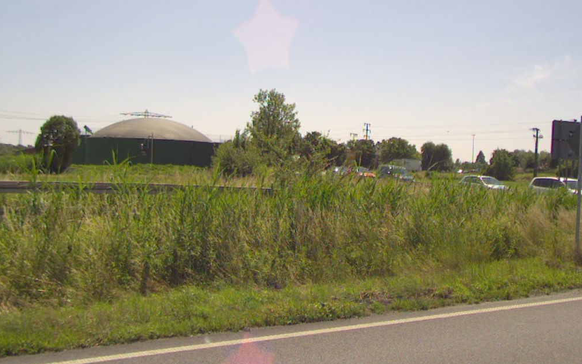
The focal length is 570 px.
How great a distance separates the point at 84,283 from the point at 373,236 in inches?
211

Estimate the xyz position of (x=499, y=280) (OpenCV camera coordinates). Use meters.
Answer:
(3.14, 1.43, 8.65)

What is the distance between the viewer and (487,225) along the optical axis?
1230 cm

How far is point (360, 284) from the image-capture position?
27.7 feet

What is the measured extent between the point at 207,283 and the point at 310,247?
70.0 inches

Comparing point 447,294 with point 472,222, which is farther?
point 472,222

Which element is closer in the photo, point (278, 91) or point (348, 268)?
point (348, 268)

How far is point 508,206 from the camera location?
43.1 feet

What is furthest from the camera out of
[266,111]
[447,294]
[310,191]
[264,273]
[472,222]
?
[266,111]

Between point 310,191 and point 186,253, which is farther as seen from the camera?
point 310,191

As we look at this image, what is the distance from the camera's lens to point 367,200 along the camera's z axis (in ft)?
35.0

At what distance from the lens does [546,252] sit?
10.4 m

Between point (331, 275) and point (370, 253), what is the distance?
1.12 m

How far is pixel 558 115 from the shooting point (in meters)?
25.1

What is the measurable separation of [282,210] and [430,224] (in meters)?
3.36

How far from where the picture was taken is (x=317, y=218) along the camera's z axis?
10.2 metres

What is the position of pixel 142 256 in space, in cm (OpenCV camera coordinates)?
(-205, 99, 782)

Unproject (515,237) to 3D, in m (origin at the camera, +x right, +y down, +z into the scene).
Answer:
(4.97, 1.18, 12.72)

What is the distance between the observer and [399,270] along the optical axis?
9.41 meters

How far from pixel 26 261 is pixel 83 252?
35.0 inches

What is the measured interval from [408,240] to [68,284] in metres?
6.56

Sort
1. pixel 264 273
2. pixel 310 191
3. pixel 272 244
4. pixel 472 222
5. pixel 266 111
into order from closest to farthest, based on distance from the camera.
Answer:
pixel 264 273
pixel 272 244
pixel 310 191
pixel 472 222
pixel 266 111

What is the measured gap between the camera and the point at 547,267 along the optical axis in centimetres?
953
